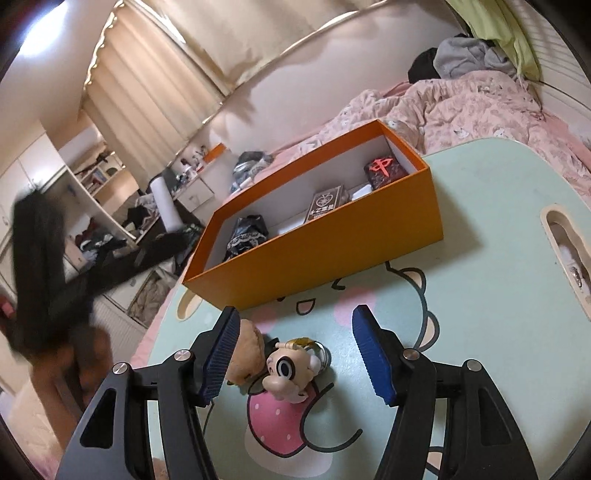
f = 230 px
1. Give me the range from the camera to the spot at pixel (211, 390). I need it in inches.
2.6
2. Give me the range from the camera to the spot at pixel (114, 215). I need it in inches.
69.2
3. Give me the range from the camera to the spot at pixel (373, 96). I need it in inches.
34.6
